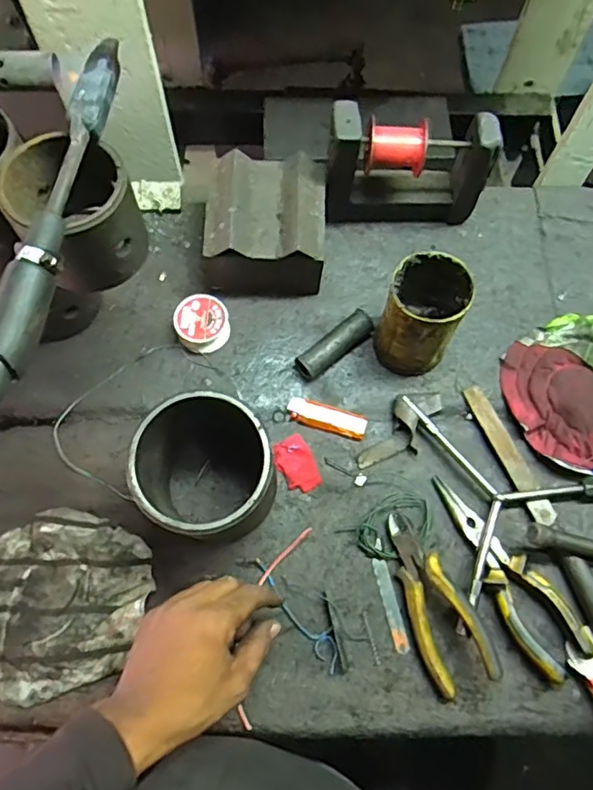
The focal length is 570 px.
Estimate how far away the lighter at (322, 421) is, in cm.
57.0
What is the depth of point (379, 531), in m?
0.532
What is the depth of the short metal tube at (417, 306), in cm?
55.5
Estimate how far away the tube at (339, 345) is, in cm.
59.2
